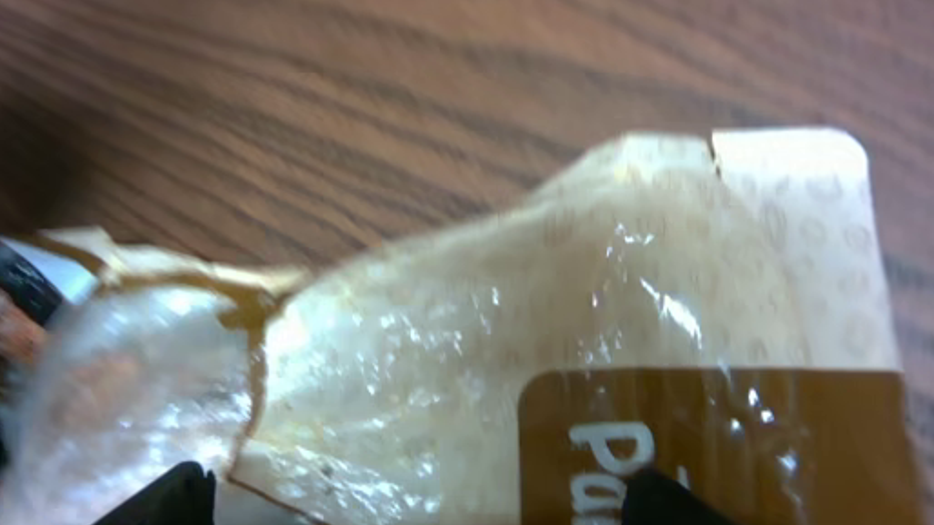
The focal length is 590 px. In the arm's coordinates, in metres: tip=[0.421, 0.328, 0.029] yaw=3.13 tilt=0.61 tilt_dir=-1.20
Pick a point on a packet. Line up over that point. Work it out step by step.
Packet: at (640, 322)
Spot straight below the gripper: (462, 472)
Gap right in the image ≈ 0.034 m
Gap up in the image ≈ 0.029 m
Image right, in the arm's axes = (cos(yaw), sin(yaw)) = (cos(3.13), sin(3.13)) = (-1.000, 0.012)
Image up, in the arm's axes = (-sin(yaw), cos(yaw)) = (-0.012, -1.000)
Move = gap right × image right + gap up × image up = 0.034 × (-1.000, 0.012) + 0.029 × (-0.012, -1.000) = (-0.034, -0.029) m
Target = tip + move = (0.421, 0.328) + (-0.034, -0.029) = (0.387, 0.299) m
Distance to move = √((-0.034)² + (-0.029)²) = 0.045 m
Already lined up (within 0.02 m)? 0.045 ≥ 0.02, so no
